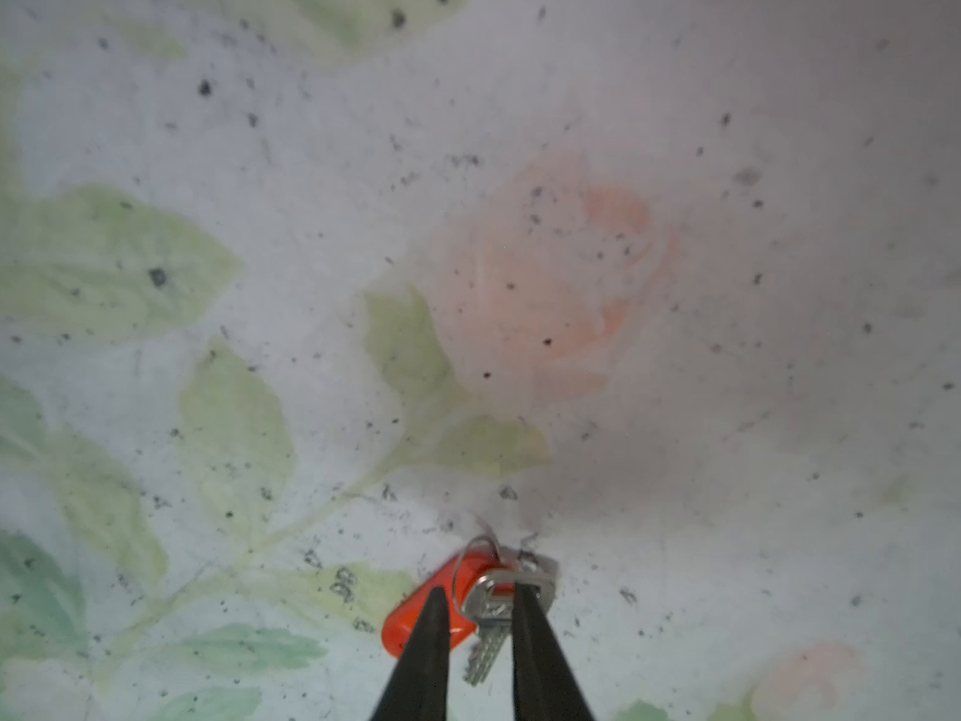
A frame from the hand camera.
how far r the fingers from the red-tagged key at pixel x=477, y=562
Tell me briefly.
roughly 2 cm
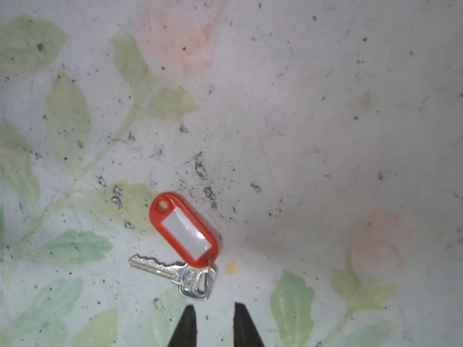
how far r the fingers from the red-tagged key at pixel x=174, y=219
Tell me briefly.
roughly 5 cm
